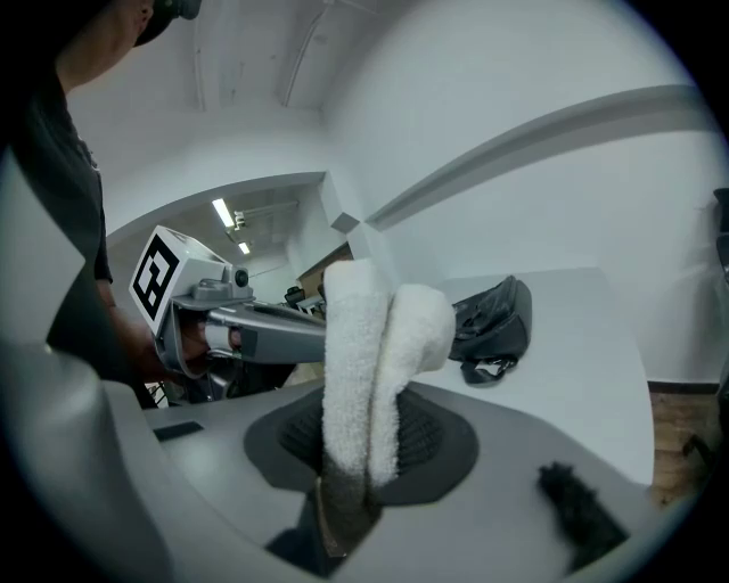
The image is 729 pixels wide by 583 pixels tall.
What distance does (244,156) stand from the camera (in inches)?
46.93

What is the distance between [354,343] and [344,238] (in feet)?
7.561

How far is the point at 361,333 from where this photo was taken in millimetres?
79

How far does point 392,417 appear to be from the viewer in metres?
0.077

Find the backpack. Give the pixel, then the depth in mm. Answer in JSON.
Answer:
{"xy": [492, 320], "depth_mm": 330}

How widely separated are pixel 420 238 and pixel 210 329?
1.478m

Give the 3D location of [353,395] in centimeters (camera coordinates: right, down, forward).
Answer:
(-0.6, 4.6, 6.9)

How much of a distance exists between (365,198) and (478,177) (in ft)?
3.325

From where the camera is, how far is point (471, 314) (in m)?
0.491

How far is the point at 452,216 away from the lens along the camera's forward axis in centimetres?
106.6

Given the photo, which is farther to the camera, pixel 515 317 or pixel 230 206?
pixel 230 206

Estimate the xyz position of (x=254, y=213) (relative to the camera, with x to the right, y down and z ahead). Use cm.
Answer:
(-233.2, -163.5, 302.0)

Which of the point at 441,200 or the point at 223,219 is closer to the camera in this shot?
the point at 441,200

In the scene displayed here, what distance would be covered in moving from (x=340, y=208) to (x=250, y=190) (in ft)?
3.165

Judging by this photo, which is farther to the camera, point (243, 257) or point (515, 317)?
point (243, 257)

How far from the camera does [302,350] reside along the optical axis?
11.7 centimetres

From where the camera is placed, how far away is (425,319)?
9.3cm

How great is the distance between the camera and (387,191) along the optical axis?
1264 mm
